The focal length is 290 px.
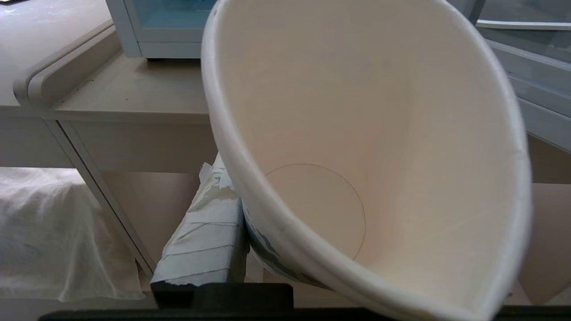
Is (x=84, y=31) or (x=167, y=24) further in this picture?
(x=84, y=31)

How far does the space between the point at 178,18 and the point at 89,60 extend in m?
0.128

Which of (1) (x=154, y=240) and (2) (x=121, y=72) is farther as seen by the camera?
(1) (x=154, y=240)

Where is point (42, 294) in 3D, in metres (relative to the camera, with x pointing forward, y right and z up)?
(0.663, -0.564, -0.308)

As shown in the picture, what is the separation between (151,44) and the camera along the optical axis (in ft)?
1.215

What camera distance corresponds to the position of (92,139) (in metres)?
0.356

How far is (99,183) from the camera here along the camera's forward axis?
0.418 metres

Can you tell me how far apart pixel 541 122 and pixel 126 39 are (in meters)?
0.450

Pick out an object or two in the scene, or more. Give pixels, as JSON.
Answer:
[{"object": "cup", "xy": [357, 134]}]

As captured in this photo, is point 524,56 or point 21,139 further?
point 21,139

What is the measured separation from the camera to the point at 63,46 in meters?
0.446

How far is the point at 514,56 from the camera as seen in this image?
248 mm

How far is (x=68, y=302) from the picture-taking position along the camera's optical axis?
71.9 centimetres

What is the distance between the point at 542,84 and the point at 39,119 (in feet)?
1.671

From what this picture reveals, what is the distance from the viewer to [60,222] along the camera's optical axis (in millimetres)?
626

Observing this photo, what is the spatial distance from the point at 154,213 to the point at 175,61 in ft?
1.022

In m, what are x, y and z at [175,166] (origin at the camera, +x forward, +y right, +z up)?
(0.379, -0.147, -0.006)

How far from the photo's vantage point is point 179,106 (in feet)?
1.060
